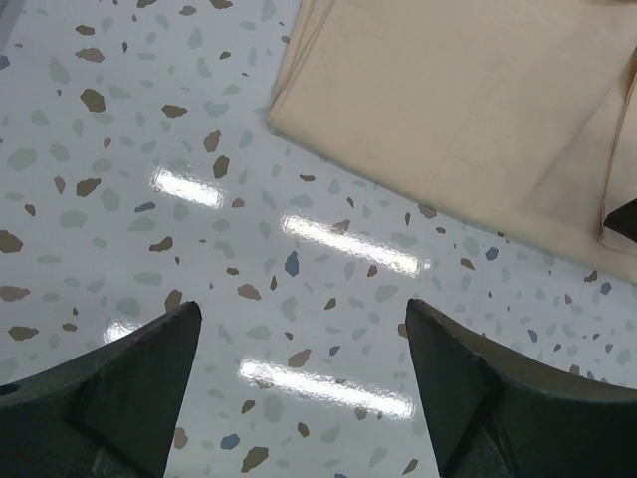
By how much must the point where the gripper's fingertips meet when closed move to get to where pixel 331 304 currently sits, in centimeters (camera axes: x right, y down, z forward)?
(1.4, 3.1, 19.7)

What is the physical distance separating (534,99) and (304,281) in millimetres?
277

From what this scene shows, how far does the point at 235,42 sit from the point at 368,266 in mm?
232

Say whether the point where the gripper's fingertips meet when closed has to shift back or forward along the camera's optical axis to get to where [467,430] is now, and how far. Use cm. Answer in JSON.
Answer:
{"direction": "back", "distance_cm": 5.8}

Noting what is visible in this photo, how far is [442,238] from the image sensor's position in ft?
1.226

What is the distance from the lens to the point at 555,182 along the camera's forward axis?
38.4 centimetres

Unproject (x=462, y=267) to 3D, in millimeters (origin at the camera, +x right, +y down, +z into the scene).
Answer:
(134, 24, 377)

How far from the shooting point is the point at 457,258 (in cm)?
37.6

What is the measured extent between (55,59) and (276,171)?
0.640 feet

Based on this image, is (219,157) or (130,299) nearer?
(130,299)

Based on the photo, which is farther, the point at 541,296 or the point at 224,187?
the point at 541,296

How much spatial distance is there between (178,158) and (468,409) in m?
0.301

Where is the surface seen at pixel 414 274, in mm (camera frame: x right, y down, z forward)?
(84, 30, 365)

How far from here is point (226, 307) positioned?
32.4cm

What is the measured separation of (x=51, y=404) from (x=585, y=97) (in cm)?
45.6

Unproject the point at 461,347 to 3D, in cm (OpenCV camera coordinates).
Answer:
(3.4, 2.6, 9.6)

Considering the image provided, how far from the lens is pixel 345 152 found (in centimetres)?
35.3

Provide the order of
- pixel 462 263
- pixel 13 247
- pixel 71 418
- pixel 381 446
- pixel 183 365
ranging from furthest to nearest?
1. pixel 462 263
2. pixel 381 446
3. pixel 13 247
4. pixel 183 365
5. pixel 71 418

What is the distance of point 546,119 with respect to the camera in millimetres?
367

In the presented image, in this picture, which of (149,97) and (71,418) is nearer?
(71,418)

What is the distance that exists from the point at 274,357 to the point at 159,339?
0.762ft

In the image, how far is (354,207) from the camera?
1.166 ft

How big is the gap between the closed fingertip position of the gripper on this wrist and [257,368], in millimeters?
203

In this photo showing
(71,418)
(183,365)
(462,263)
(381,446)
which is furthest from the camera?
(462,263)

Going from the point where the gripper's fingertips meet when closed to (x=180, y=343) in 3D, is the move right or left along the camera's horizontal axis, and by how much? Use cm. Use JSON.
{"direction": "left", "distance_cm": 3.9}

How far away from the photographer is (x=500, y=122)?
14.32 inches

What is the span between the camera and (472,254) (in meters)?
0.380
